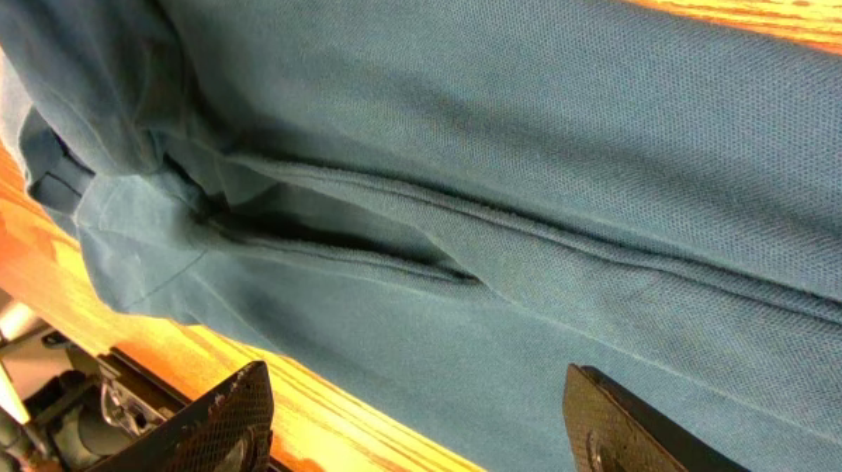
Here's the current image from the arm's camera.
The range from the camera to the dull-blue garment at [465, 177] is 17.0 centimeters.
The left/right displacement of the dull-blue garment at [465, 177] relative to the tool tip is 1.3 centimeters to the right.
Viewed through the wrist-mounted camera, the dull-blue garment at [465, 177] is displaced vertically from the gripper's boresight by 1.4 centimeters up.
